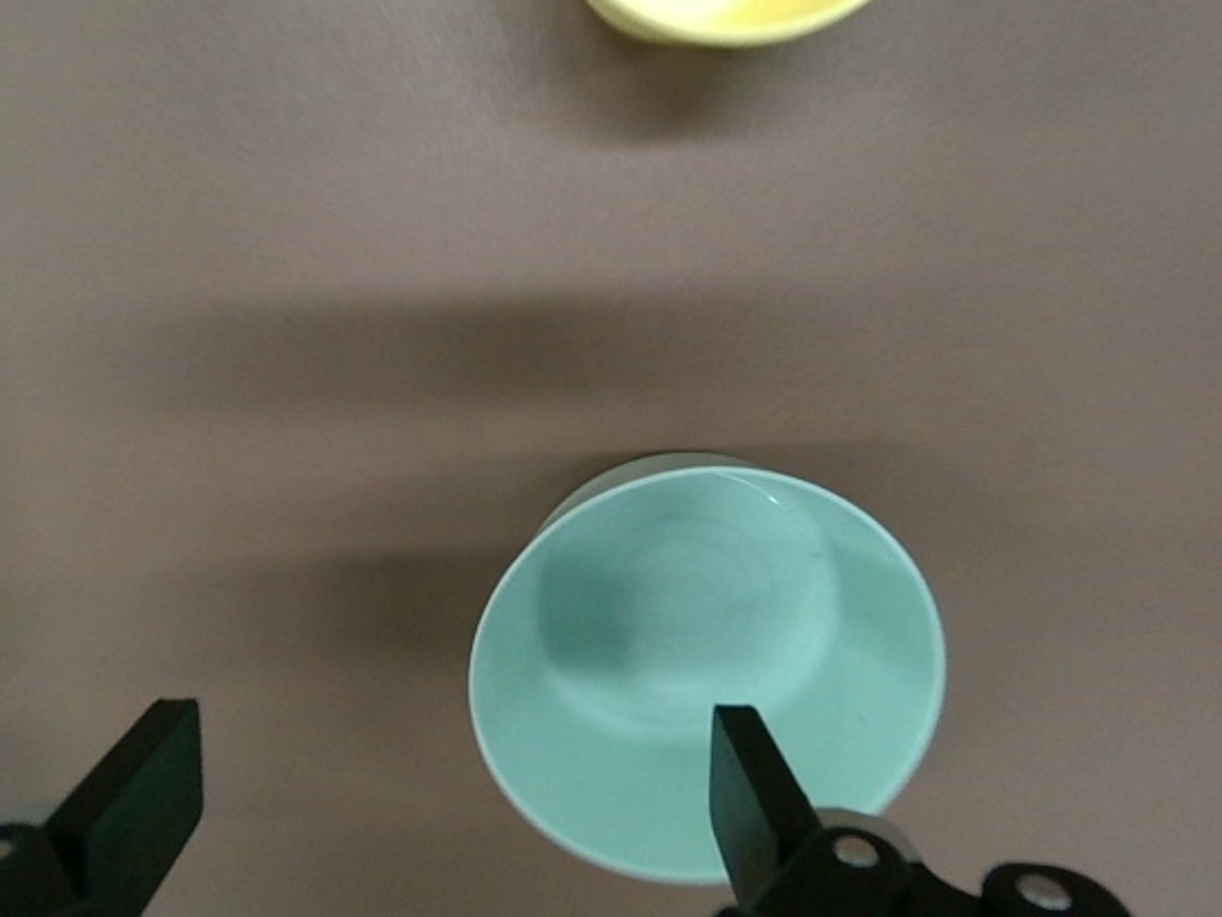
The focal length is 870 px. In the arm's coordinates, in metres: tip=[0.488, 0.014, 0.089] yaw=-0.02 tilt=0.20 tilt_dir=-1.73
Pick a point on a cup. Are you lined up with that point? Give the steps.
Cup: at (694, 583)
Where the gripper would land: (489, 511)
Error right in the picture ~ 0.062 m
Error up in the picture ~ -0.025 m
Picture right, in the arm's axes = (cos(yaw), sin(yaw)) = (cos(-0.02), sin(-0.02)) = (1.000, -0.020)
Picture up, in the arm's axes = (-sin(yaw), cos(yaw)) = (0.020, 1.000)
Move = error right * picture right + error up * picture up = 0.062 * (1.000, -0.020) + (-0.025) * (0.020, 1.000) = (0.061, -0.026) m
New position = tip + move = (0.488, 0.014) + (0.061, -0.026) = (0.549, -0.012) m
Distance to move = sqrt(0.061**2 + (-0.026)**2) = 0.066 m
Lined up (within 0.02 m)? 0.066 >= 0.02, so no
